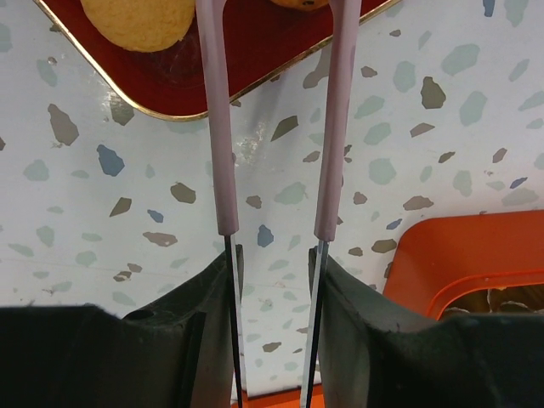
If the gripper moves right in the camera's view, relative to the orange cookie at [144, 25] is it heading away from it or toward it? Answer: away from it
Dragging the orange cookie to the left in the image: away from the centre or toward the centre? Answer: away from the centre
